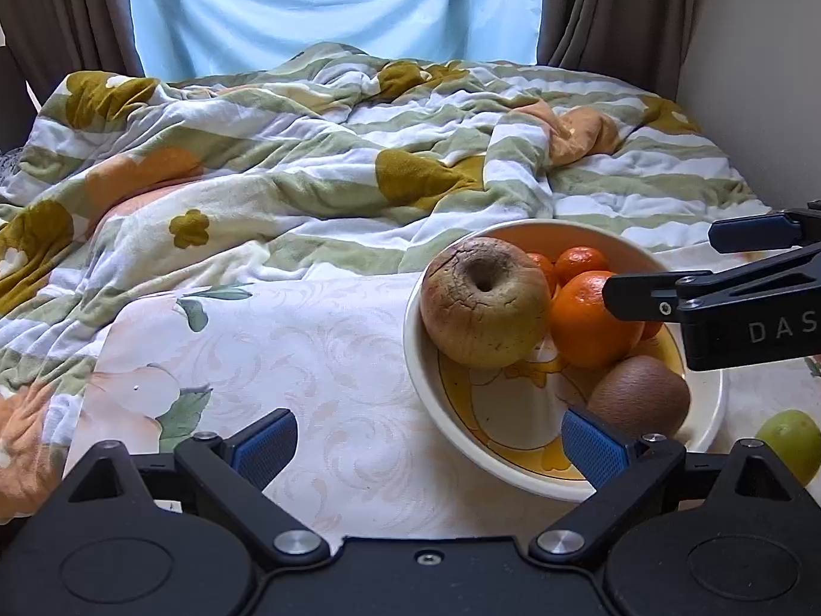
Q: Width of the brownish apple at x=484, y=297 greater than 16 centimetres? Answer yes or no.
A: no
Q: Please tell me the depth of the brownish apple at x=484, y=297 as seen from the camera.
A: 22.1 centimetres
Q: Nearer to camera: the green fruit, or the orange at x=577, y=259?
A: the green fruit
